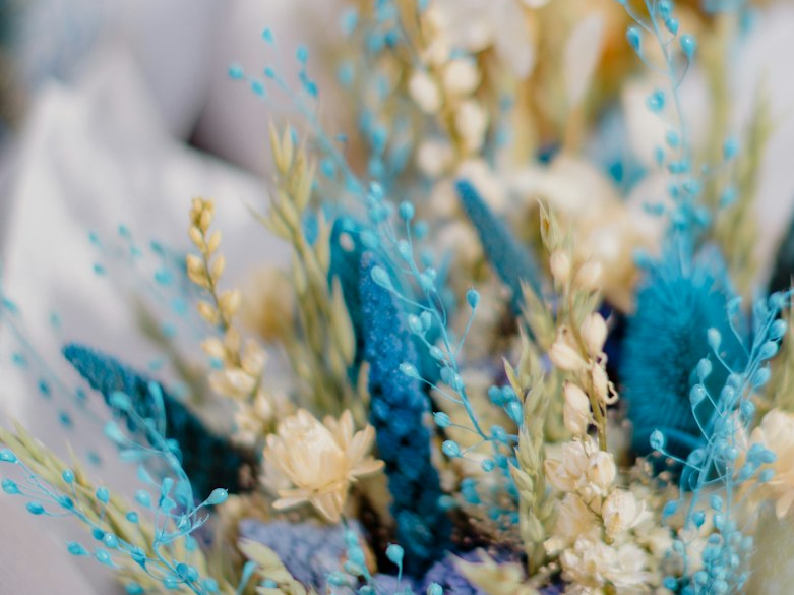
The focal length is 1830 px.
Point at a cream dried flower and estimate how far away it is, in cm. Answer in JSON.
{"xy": [319, 461], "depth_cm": 39.7}
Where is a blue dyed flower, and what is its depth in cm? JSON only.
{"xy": [677, 354], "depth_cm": 42.4}
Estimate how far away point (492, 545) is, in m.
0.44
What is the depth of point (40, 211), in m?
0.54
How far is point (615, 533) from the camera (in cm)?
39.6
